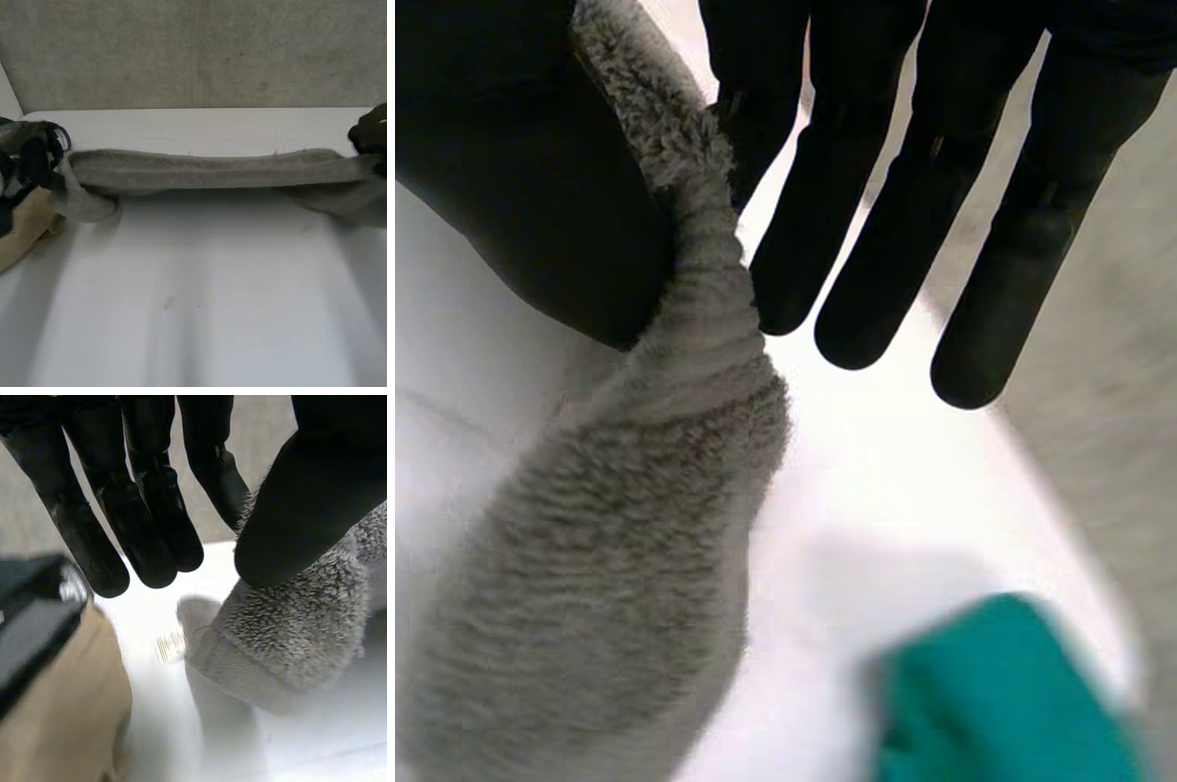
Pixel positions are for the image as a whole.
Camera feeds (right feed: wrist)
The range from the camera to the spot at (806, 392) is 46 cm.
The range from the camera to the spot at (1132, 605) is 63 cm.
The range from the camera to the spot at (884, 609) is 40 cm.
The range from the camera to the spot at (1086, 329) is 59 cm.
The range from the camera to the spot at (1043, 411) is 63 cm.
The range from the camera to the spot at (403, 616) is 23 cm.
